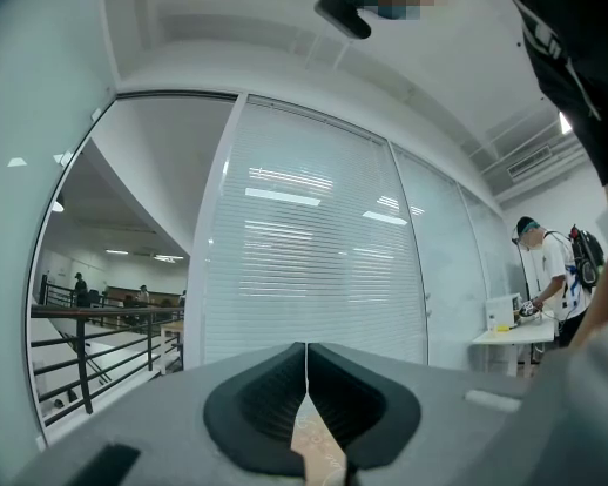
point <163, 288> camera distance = 3238 mm
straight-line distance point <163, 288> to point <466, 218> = 5217 mm
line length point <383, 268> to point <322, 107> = 1150 mm
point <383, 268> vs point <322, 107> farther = point <322, 107>
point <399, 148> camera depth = 1289 mm
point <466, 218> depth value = 1415 mm
